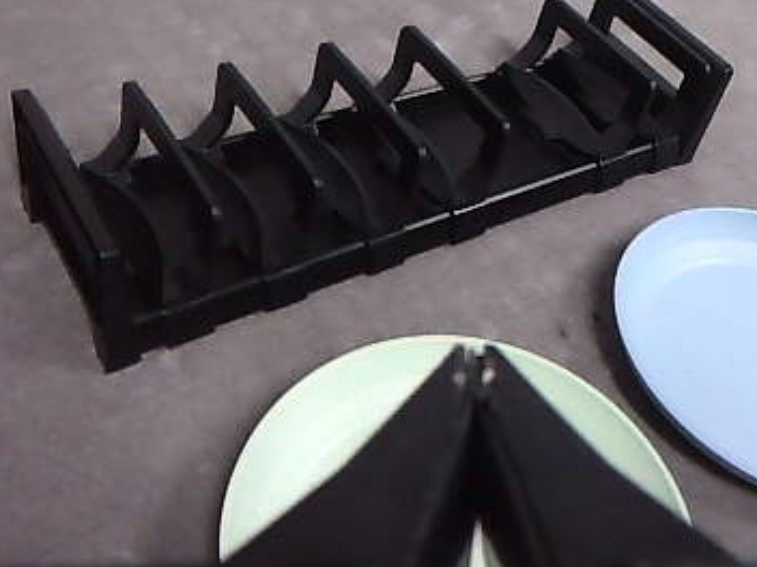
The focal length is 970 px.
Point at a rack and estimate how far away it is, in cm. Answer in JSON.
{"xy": [183, 239], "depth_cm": 48.8}
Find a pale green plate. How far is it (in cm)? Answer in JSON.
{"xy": [336, 406], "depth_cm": 44.6}
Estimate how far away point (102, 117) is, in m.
0.572
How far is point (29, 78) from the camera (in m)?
0.584
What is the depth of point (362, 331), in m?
0.500
